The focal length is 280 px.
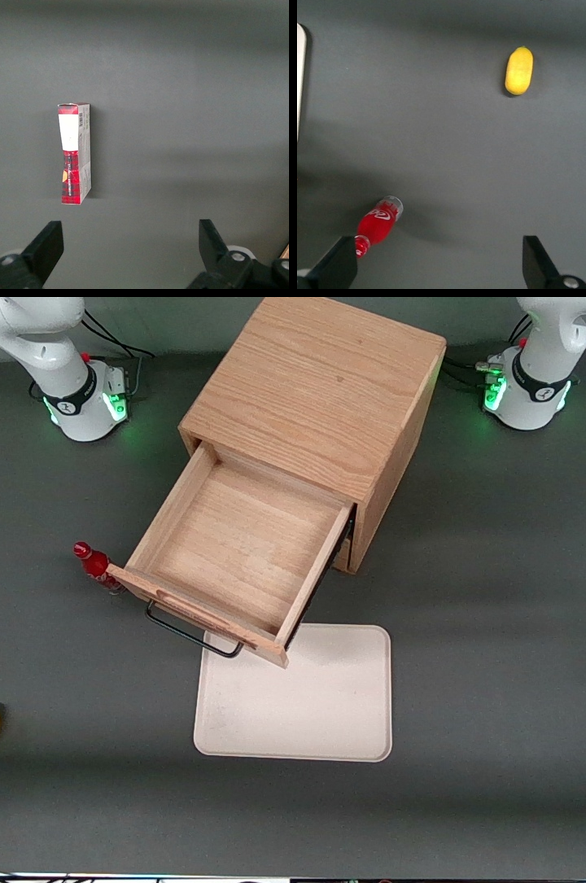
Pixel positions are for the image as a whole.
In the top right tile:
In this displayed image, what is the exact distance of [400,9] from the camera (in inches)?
21.97

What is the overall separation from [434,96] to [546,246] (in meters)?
0.395

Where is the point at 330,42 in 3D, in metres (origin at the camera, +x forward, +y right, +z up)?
(0.577, -0.223, 0.206)

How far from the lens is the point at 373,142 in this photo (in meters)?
0.596

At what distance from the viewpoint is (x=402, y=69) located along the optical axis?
572mm

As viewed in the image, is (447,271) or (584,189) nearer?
(584,189)

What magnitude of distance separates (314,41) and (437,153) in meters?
0.337

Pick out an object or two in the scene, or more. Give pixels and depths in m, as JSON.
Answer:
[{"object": "yellow fruit", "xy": [518, 70], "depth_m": 0.506}, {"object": "red bottle", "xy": [379, 225], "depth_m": 0.486}]

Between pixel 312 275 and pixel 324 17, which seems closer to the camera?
pixel 312 275

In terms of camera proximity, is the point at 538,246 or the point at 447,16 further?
the point at 447,16

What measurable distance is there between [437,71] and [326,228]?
0.414 metres

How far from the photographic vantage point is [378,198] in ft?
2.001

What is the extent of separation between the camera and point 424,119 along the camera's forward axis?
1.906 ft

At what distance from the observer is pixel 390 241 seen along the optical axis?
0.619 meters

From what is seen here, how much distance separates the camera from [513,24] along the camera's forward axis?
54.4 cm

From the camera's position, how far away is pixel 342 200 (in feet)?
2.024

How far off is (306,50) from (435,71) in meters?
0.267

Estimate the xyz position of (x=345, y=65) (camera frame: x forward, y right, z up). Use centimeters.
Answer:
(58.0, -19.3, 16.1)
